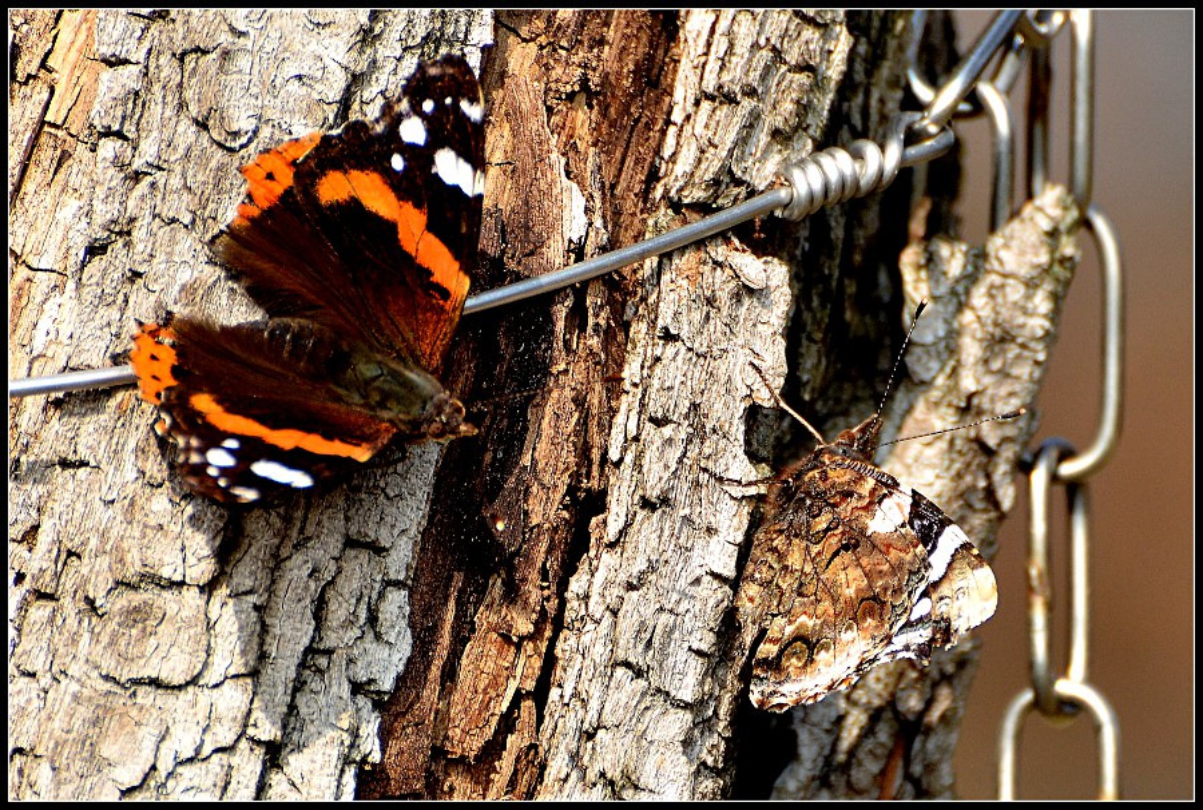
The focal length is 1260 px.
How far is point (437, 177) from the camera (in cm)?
15.3
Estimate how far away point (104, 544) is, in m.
0.147
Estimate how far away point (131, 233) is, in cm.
15.1
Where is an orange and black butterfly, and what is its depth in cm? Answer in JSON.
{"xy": [330, 301], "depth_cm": 16.0}
